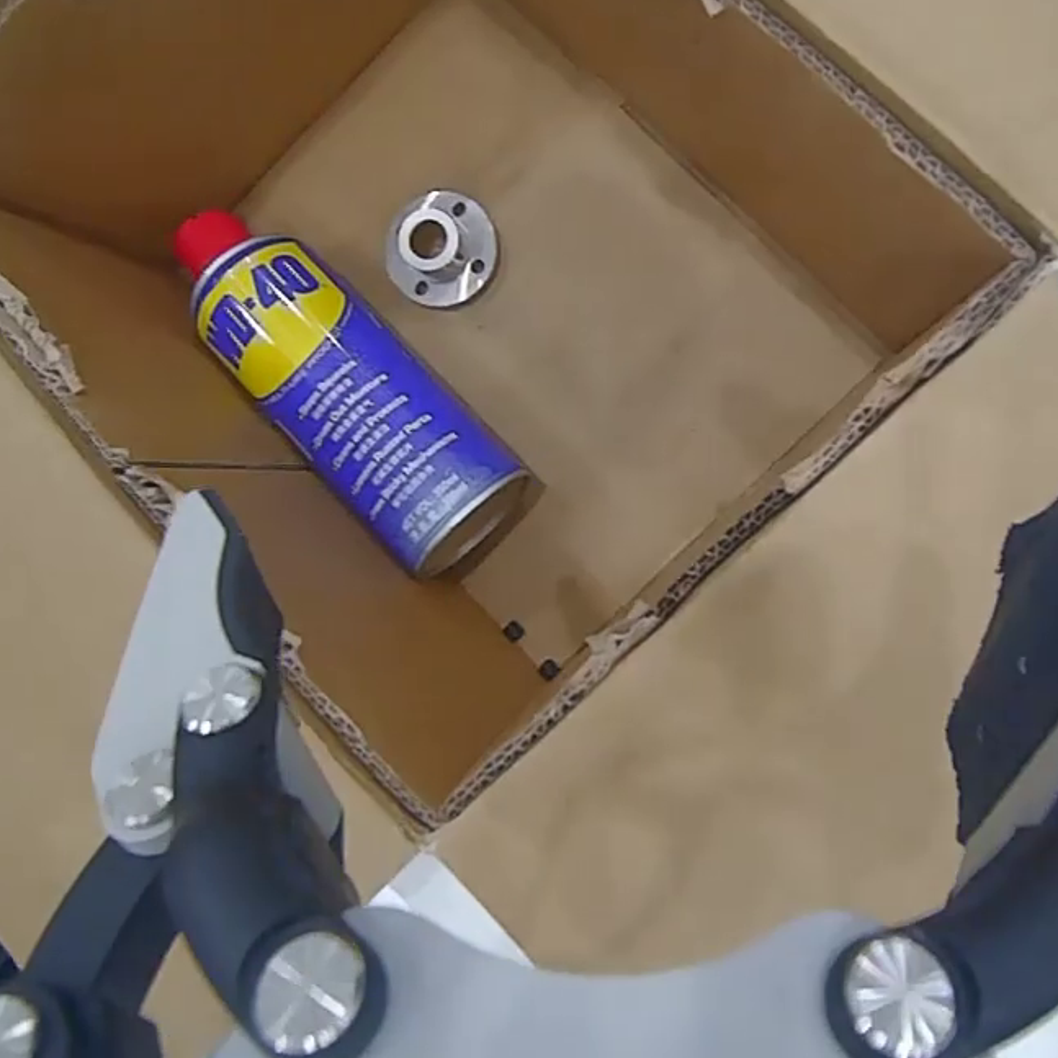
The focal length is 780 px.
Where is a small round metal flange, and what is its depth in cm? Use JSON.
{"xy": [443, 252], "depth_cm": 38.1}
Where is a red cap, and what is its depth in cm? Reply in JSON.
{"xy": [208, 239], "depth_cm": 34.9}
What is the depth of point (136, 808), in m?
0.079
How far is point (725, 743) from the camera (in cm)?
20.6
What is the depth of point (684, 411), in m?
0.365
